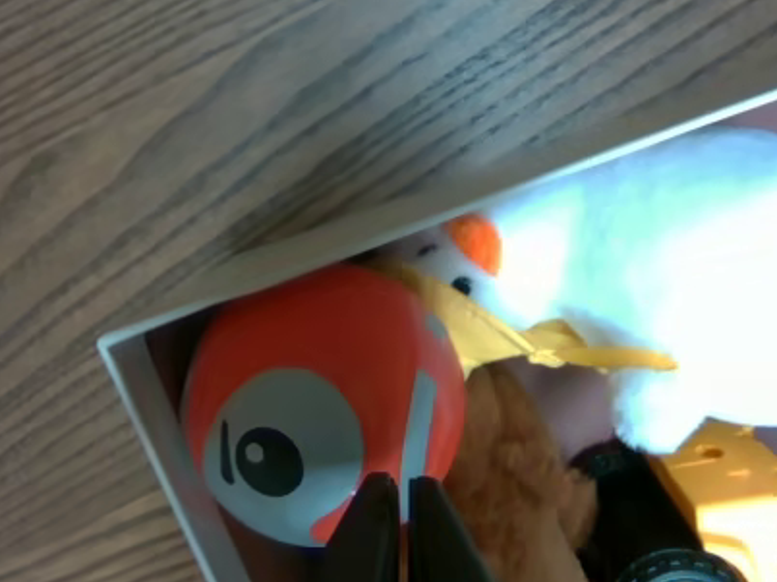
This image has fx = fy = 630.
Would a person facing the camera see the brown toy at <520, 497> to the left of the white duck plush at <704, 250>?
no

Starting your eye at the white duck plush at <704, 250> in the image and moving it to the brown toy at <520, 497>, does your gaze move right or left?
left

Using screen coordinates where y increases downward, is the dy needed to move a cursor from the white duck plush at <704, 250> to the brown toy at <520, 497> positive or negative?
positive

